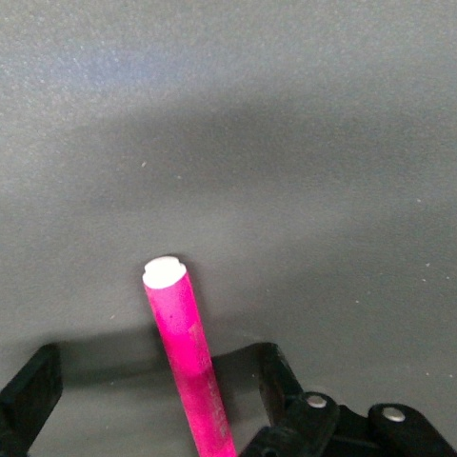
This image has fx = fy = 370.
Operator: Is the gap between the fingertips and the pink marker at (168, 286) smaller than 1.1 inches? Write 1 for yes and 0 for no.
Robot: 0
